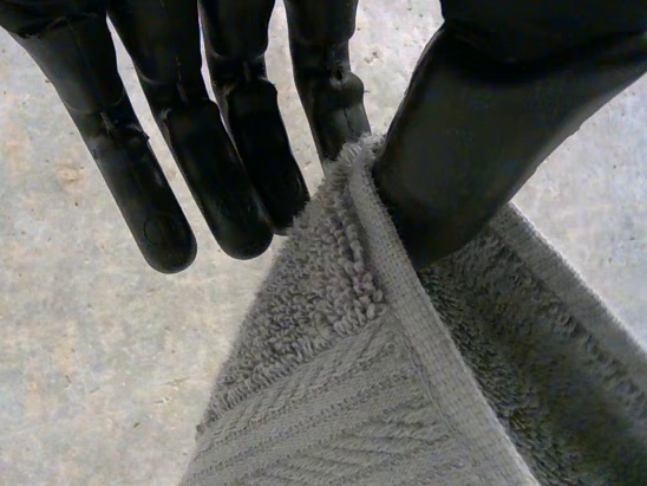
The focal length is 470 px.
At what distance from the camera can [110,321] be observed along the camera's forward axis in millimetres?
545

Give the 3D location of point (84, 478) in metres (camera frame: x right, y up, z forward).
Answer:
(-0.282, -0.277, 0.520)

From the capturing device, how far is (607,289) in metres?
0.88

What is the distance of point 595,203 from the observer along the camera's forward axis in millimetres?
881

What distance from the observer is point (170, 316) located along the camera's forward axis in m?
0.57

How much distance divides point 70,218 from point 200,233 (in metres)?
0.15

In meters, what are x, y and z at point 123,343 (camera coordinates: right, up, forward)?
(-0.243, -0.122, 0.548)

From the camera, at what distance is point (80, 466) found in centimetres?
51.9

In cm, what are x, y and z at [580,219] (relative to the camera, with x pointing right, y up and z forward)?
(46.9, 4.2, 86.3)

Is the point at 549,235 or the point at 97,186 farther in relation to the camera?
the point at 549,235

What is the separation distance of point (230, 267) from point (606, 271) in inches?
27.82

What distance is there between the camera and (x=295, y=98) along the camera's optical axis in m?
0.66

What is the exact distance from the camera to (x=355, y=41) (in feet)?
2.31

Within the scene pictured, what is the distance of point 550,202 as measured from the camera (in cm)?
83.7

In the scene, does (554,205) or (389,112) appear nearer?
(389,112)

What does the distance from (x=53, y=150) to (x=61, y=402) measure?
29.5 cm

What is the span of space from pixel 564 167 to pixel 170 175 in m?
0.69

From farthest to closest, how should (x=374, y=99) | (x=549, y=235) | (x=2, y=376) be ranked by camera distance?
(x=549, y=235), (x=374, y=99), (x=2, y=376)

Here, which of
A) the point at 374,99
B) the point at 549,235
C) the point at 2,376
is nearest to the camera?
the point at 2,376

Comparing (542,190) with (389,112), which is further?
(542,190)

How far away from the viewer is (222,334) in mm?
596

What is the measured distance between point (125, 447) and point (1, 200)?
0.32 m

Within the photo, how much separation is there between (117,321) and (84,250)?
0.09m
